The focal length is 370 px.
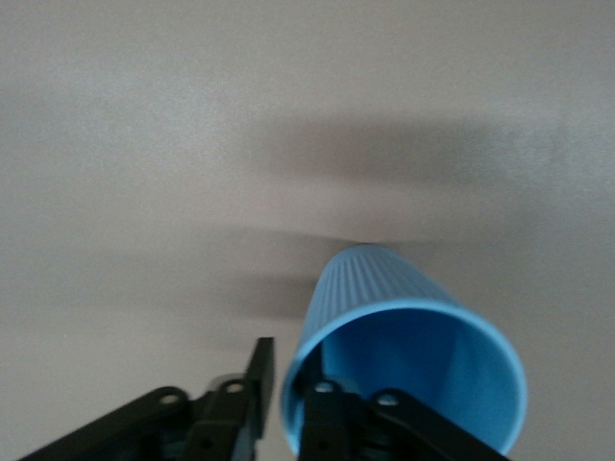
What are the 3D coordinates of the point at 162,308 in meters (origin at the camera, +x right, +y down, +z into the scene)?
(-0.087, 0.044, 0.219)

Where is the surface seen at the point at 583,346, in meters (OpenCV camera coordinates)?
(0.166, 0.068, 0.224)

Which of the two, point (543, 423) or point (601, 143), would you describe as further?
point (543, 423)

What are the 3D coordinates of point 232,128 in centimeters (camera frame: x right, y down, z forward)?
(-4.0, -5.5, 19.2)

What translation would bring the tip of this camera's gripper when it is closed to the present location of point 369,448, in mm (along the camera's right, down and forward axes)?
(28, 0, -56)

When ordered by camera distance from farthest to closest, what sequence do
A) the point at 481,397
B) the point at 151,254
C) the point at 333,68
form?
1. the point at 151,254
2. the point at 333,68
3. the point at 481,397

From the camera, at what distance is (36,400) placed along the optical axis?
235 millimetres

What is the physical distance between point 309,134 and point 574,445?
0.263 meters

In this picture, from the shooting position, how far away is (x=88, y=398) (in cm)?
23.5

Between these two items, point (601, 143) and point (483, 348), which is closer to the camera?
point (483, 348)

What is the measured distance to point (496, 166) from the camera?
0.645 ft

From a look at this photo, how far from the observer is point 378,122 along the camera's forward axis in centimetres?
19.1

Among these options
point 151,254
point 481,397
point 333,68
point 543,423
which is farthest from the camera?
point 543,423

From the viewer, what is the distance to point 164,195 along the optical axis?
0.201 m

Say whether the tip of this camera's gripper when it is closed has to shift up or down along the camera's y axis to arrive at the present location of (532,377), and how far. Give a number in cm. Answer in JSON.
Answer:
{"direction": "down", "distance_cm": 2.7}

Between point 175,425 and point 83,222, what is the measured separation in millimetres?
144

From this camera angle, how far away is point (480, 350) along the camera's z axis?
14.3cm

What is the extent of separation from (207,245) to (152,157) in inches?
2.17

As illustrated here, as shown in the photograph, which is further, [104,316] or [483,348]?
[104,316]

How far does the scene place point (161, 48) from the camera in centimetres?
18.2

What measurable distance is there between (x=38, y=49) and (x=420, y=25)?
0.187 meters

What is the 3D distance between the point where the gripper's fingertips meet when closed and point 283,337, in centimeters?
6.0

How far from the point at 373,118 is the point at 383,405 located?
0.137m

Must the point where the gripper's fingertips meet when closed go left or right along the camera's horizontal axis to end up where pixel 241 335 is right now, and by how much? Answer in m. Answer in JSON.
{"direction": "left", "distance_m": 0.031}

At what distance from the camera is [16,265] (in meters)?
0.212

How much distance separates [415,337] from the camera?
197 mm

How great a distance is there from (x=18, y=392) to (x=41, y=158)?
151 millimetres
